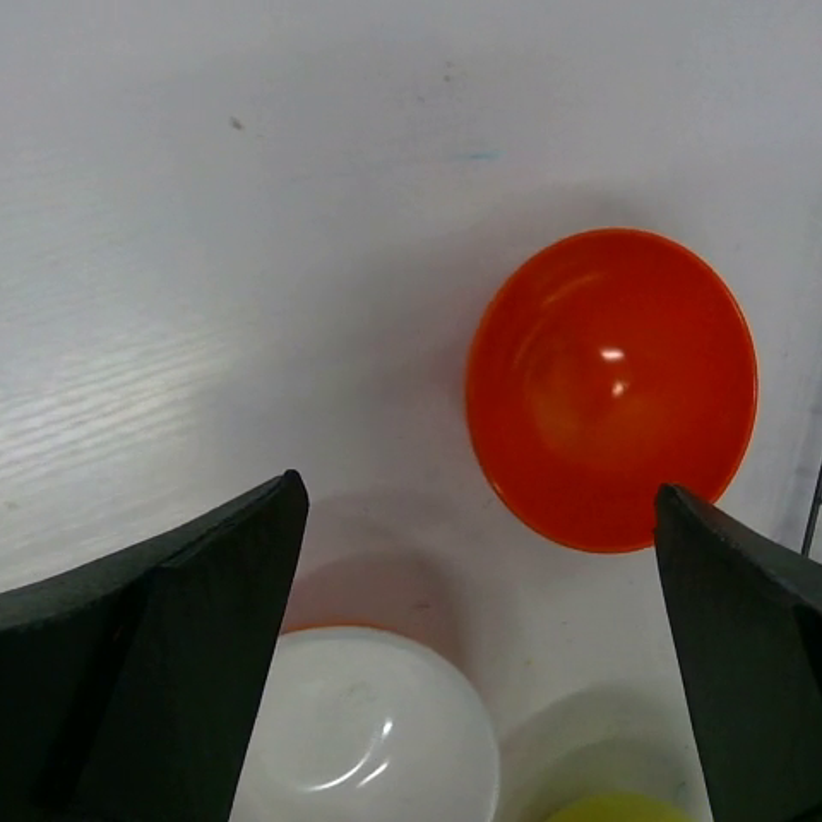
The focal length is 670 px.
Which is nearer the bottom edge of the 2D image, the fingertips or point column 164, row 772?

point column 164, row 772

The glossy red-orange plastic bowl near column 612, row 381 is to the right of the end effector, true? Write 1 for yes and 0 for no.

1

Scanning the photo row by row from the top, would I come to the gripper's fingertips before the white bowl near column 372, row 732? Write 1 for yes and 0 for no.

1

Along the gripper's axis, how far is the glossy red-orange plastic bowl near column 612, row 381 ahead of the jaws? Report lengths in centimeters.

10.4

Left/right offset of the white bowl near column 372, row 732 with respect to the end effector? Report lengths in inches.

left: 1.9

